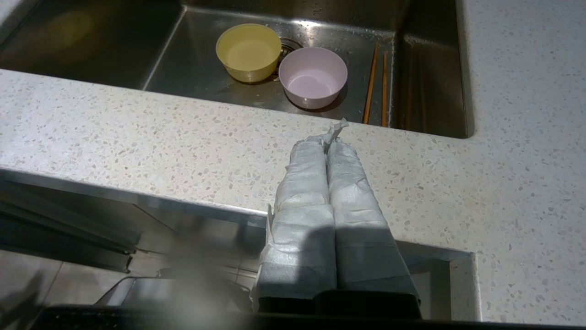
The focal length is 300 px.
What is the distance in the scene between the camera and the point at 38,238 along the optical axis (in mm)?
658

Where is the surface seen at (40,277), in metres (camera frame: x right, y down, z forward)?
(-0.876, 0.384, 1.011)

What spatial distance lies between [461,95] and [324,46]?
36.7 cm

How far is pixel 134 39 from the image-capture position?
0.529 m

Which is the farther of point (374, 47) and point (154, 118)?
point (374, 47)

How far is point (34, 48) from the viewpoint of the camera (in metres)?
0.368

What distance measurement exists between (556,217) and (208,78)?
546mm

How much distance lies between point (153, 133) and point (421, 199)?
23.8cm

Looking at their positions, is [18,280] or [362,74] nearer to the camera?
[362,74]

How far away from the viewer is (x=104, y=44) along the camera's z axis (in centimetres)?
46.8

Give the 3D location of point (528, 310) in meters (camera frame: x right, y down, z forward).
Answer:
(0.158, 0.097, 0.197)

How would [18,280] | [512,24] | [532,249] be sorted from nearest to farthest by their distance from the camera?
1. [532,249]
2. [512,24]
3. [18,280]

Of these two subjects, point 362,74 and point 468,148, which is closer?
point 468,148

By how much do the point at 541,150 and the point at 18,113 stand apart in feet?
1.535

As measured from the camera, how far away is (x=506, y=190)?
23.5 centimetres

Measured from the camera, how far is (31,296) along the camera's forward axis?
0.982 metres

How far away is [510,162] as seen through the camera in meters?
0.245

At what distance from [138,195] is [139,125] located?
2.63 inches

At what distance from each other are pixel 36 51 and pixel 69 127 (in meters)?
0.194

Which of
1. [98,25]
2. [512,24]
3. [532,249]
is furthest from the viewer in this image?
[98,25]

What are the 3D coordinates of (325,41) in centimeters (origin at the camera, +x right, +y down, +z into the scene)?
(6.4, -25.5, 60.2)

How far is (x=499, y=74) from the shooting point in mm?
286

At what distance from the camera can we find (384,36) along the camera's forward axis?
600 mm
